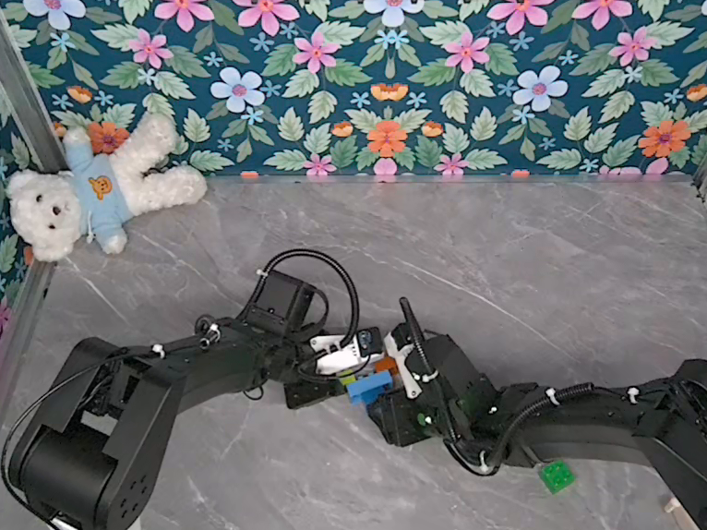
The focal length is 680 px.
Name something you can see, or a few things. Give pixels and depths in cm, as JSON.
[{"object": "white teddy bear blue shirt", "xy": [92, 199], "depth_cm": 109.6}]
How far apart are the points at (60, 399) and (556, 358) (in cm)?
71.9
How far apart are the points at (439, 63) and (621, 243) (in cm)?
43.1
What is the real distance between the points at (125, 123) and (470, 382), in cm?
76.1
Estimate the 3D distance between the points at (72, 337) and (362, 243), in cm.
47.8
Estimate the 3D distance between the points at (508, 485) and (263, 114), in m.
0.698
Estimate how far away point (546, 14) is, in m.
1.019
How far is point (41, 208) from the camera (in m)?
1.058
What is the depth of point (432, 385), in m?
0.725
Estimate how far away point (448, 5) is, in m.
1.002
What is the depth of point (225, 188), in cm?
121.9
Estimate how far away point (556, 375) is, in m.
0.997
